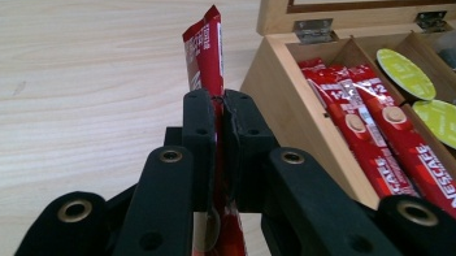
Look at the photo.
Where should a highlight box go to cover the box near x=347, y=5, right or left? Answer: right
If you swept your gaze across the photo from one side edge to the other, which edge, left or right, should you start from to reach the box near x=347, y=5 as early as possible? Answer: right
